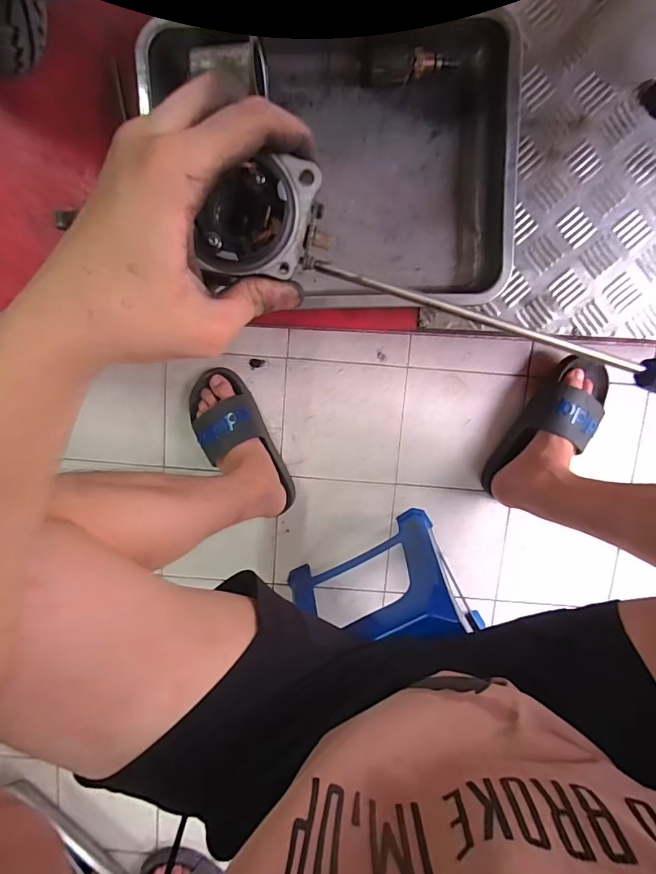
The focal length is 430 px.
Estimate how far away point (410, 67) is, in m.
0.444
